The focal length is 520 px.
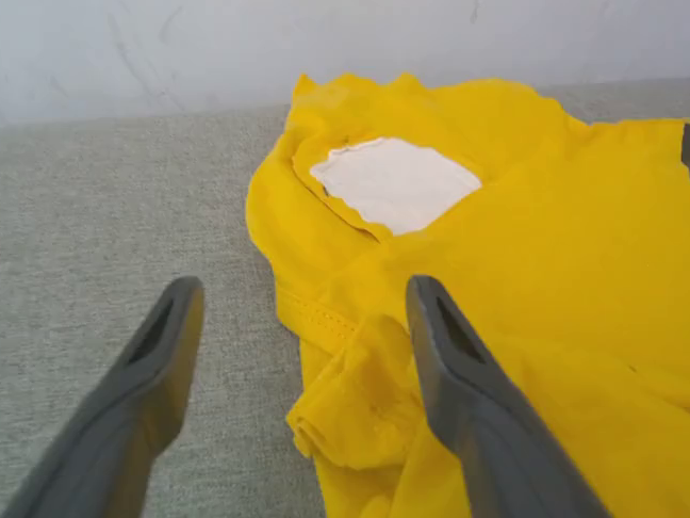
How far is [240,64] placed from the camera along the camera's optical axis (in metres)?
0.398

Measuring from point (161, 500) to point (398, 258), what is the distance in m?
0.104

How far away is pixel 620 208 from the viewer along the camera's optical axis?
8.72 inches

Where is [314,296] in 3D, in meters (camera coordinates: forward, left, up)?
(0.178, 0.011, -0.013)

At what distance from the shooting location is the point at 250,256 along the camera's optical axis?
0.208 m

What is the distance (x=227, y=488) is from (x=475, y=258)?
4.47 inches

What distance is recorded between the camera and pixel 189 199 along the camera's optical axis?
0.760 feet

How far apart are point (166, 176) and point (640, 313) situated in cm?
20.4

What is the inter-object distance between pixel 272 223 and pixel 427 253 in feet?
0.200

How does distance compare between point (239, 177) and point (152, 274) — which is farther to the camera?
point (239, 177)

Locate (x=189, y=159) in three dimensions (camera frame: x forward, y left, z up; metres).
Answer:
(0.254, 0.078, 0.049)

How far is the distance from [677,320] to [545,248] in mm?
49

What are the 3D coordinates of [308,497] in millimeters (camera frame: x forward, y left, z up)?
(147, 10, -64)

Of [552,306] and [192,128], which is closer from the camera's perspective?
[552,306]

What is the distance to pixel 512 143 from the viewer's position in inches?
9.95

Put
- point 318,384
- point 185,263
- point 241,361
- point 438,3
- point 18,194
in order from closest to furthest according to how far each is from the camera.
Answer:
point 318,384 < point 241,361 < point 185,263 < point 18,194 < point 438,3

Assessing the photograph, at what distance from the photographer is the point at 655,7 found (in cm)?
40.3

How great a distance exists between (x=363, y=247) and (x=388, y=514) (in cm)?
9.2

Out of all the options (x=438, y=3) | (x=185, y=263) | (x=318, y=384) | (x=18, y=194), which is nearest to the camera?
(x=318, y=384)

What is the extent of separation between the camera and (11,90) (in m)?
0.390

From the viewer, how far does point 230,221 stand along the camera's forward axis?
0.729 feet

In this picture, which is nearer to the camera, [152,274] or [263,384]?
[263,384]

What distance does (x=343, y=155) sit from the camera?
243 mm
